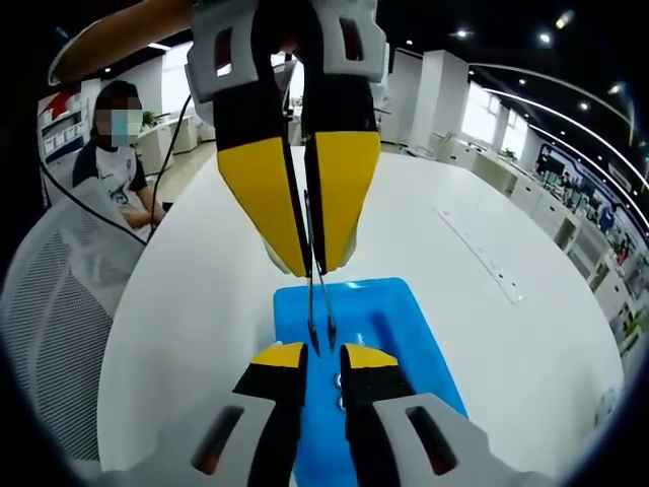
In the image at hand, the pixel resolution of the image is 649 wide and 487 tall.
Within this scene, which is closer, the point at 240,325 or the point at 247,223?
the point at 240,325

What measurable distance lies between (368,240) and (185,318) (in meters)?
0.271

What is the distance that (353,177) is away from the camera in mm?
64

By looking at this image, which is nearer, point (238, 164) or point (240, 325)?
point (238, 164)

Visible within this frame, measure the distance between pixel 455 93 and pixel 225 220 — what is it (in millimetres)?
4730

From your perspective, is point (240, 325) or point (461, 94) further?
point (461, 94)

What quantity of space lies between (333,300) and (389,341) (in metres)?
0.073

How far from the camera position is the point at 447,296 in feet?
0.817

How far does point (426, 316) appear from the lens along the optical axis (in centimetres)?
22.5

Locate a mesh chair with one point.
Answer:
(51, 304)

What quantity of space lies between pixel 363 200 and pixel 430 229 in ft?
1.171

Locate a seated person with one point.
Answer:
(111,131)

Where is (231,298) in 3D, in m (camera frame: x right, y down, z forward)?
(-0.105, 0.056, 0.218)

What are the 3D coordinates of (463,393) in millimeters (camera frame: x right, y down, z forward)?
(140, 148, 147)

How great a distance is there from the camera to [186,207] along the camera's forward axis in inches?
14.01

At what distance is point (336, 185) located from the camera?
64mm

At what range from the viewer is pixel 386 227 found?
1.176 ft

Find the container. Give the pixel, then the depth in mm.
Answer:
[406,334], 176 mm

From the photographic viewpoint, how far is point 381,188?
49.2 cm

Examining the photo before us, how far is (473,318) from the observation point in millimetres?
222
